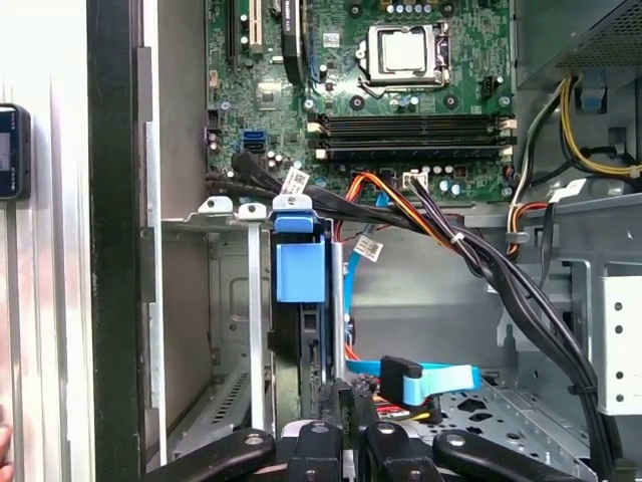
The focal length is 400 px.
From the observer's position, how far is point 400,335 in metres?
0.33

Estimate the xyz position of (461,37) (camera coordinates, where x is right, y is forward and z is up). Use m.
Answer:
(0.113, 0.316, 0.167)

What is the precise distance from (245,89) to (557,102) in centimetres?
24.5

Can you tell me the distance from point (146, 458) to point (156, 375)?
35mm

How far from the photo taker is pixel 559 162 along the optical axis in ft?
1.06

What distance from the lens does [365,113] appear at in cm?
31.6

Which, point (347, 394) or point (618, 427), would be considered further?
point (618, 427)

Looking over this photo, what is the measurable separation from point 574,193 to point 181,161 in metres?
0.24

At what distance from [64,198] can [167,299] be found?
0.597 feet

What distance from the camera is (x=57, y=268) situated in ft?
1.10

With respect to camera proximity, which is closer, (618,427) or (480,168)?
(618,427)

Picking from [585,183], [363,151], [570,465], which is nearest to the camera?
[570,465]

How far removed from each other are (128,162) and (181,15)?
15.6cm

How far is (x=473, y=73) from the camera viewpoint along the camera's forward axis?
31.6cm

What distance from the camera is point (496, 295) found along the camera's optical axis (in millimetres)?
334

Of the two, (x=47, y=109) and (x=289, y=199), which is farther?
(x=47, y=109)

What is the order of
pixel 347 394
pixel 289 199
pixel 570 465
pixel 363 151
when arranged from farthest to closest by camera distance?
pixel 363 151 → pixel 570 465 → pixel 289 199 → pixel 347 394

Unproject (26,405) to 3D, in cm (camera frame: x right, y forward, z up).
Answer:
(-25.2, 33.5, -13.6)

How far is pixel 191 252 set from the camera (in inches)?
10.98

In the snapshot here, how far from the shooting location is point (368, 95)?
1.037ft

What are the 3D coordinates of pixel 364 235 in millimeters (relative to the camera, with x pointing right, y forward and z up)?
(30, 277, 7)

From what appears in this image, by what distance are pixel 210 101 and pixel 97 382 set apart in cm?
23.1

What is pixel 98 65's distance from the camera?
0.16 metres
